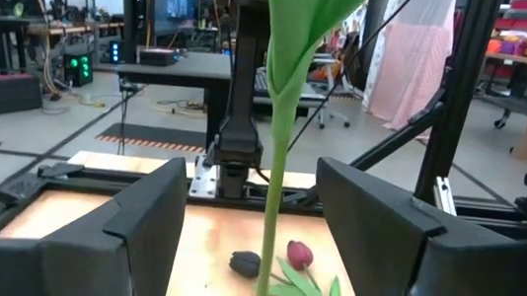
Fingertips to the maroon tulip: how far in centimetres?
The gap is 41.8 cm.
